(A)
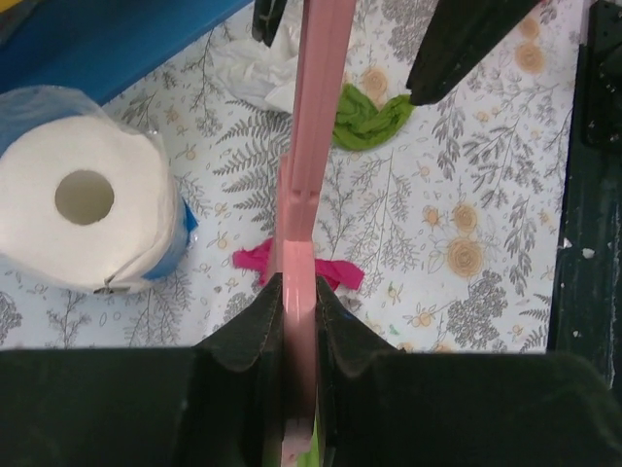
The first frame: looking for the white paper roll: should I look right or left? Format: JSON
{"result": "left"}
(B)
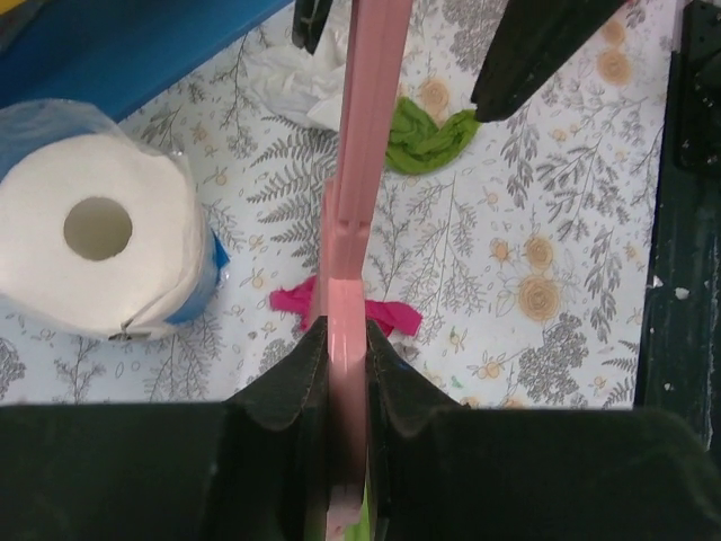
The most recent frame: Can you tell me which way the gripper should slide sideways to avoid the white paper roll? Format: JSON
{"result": "right"}
